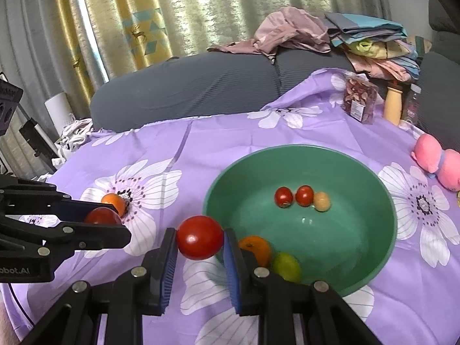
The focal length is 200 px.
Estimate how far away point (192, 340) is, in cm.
13.5
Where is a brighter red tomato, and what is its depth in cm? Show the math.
Pixel: (199, 237)
Endpoints: (176, 239), (223, 235)
Span in pixels = sqrt((223 - 176)**2 + (239 - 235)**2) = 47 px
True span ~ 2.7 cm
Depth = focal length * true span / span in pixels = 200 * 2.7 / 47 = 11.5 cm
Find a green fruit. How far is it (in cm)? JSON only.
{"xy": [287, 266], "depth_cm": 16.7}
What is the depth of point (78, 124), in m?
0.771
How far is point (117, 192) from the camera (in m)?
0.359
